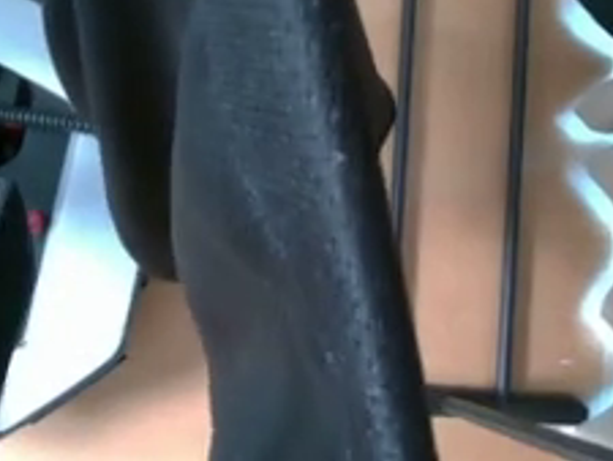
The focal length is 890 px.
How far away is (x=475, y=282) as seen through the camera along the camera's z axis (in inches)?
47.43

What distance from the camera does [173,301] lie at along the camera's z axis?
1174 millimetres

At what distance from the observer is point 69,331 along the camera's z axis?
933 millimetres

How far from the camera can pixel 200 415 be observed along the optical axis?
46.08 inches

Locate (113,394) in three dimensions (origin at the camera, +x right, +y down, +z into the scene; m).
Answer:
(-0.260, 0.221, 1.159)

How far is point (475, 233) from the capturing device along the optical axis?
1210mm

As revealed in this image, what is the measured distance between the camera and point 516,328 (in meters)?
1.205

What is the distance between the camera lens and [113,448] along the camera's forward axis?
1.152 meters

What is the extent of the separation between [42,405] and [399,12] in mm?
704

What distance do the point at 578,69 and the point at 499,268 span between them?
0.304 m

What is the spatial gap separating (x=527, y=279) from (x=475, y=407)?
19.4cm

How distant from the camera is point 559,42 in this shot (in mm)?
1247

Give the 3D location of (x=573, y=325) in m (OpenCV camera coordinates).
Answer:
(0.370, 0.134, 1.216)

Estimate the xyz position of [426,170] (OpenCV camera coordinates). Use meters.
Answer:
(0.164, -0.081, 1.211)

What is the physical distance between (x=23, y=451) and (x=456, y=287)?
624mm

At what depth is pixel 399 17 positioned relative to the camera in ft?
4.004
